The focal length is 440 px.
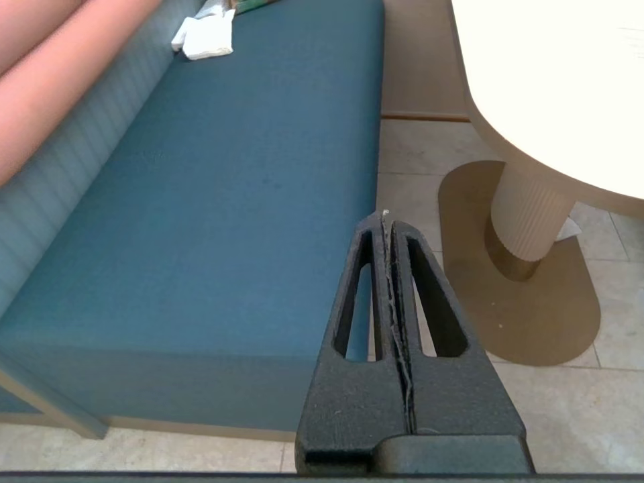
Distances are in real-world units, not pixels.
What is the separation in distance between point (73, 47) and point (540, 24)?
24.99 inches

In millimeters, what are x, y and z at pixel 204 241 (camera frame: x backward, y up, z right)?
(-684, -1, -180)

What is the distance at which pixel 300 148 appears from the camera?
0.823 m

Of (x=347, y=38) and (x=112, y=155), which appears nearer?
(x=112, y=155)

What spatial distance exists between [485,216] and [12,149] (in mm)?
1178

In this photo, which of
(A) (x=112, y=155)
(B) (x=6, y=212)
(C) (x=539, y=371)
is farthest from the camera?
(C) (x=539, y=371)

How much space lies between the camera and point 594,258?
4.065 ft

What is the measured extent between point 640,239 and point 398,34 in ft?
3.298

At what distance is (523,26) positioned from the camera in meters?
0.511

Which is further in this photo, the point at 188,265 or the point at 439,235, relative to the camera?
the point at 439,235

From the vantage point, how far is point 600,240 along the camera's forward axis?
1.282m

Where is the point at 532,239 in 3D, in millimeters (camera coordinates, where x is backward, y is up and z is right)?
(-1051, 4, 516)

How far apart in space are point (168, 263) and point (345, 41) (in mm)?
751

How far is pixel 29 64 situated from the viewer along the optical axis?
597mm

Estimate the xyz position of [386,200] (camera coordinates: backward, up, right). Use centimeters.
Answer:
(-141.9, 13.3, 21.1)

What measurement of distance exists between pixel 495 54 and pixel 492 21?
0.284ft

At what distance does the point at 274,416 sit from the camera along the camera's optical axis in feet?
2.475

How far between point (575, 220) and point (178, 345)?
125.7 cm

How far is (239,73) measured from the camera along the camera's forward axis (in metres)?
1.021

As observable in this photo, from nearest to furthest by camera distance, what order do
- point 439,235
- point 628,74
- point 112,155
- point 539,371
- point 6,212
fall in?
point 628,74 < point 6,212 < point 112,155 < point 539,371 < point 439,235

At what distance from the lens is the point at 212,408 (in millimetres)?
750

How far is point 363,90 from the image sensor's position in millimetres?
945
